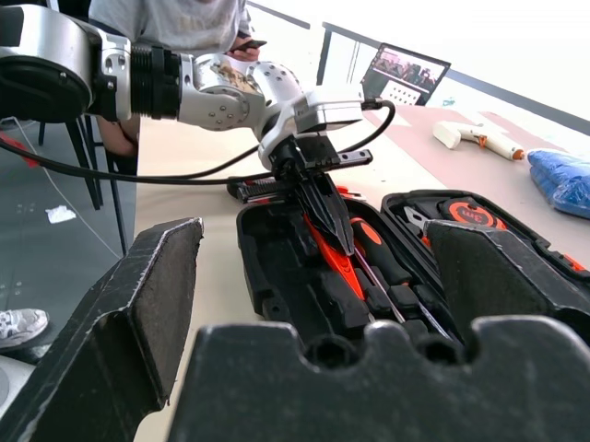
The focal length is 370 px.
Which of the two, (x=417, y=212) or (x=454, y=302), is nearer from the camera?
(x=454, y=302)

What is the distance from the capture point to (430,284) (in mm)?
282

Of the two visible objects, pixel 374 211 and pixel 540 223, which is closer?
pixel 374 211

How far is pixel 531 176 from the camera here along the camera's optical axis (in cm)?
54.9

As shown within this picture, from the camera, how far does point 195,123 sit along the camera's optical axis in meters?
0.324

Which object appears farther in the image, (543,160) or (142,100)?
(543,160)

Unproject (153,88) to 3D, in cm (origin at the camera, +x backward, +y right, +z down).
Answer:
(-29.1, -11.1, -10.5)

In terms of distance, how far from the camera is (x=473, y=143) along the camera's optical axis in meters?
0.659

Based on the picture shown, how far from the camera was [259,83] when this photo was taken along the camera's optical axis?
1.062 ft

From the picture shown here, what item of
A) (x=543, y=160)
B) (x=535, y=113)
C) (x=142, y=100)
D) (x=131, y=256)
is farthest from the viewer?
(x=535, y=113)

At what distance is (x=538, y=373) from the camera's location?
0.043 meters

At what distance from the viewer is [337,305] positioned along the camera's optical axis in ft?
0.837

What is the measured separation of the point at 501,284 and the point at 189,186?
0.353 m

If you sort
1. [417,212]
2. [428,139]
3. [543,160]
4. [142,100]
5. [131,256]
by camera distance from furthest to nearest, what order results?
[428,139] → [543,160] → [417,212] → [142,100] → [131,256]

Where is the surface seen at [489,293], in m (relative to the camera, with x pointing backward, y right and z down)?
(-0.073, 0.040, 0.015)

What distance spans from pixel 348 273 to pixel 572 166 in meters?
0.400

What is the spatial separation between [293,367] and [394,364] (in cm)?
1.3

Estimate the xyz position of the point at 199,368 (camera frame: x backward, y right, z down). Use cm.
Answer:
(-4.6, -1.2, 1.9)

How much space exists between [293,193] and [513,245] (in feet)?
0.881

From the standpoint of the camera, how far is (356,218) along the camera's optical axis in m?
0.337

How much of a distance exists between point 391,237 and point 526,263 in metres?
0.265

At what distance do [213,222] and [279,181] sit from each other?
0.073 meters

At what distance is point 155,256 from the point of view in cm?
6.9
